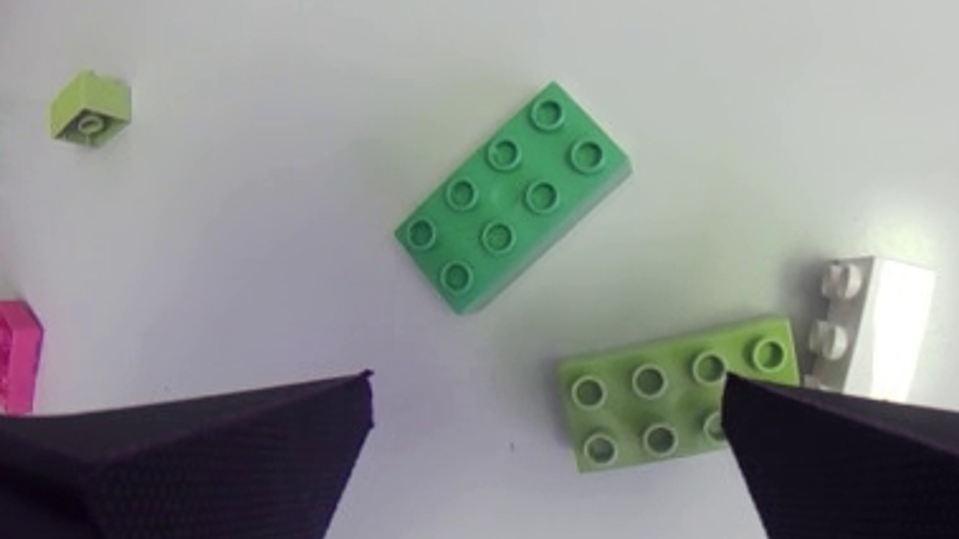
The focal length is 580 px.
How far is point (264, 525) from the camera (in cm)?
7.1
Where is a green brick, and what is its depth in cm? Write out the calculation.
Pixel: (545, 168)
Edge pixels: (427, 277), (594, 122)
Size in the image = sqrt((594 - 427)^2 + (277 - 122)^2) = 228 px
Actual size: about 6.2 cm
Distance from the camera = focal length * actual size / size in the image = 580 * 6.2 / 228 = 15.8 cm
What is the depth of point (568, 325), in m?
0.168
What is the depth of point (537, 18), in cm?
17.5
